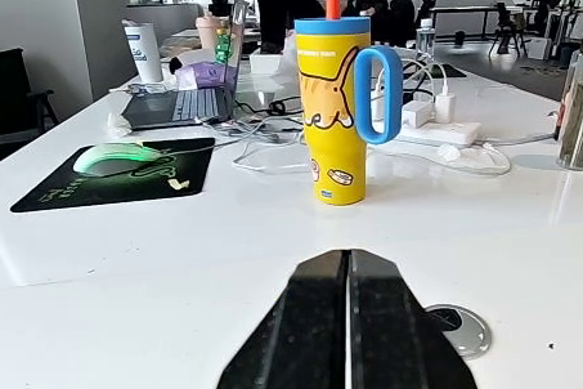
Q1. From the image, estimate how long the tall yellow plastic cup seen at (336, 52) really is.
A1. 0.205 m

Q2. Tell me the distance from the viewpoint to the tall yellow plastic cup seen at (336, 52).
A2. 0.404 m

